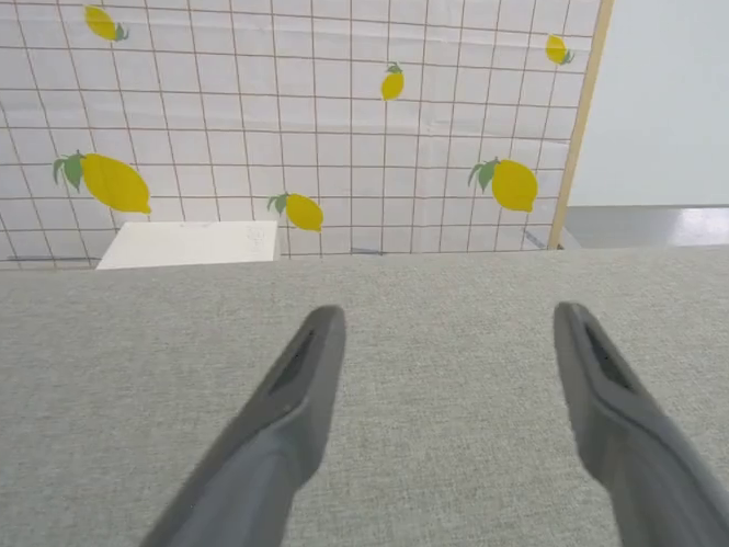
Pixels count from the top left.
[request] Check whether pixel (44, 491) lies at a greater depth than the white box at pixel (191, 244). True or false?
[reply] false
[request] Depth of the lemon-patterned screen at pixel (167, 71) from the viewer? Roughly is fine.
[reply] 71 cm
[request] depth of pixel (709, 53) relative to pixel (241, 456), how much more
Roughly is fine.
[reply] 85 cm
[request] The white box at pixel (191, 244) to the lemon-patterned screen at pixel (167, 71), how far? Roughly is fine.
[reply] 23 cm
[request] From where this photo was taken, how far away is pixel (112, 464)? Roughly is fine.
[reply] 20 cm
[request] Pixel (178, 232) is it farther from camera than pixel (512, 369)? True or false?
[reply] true
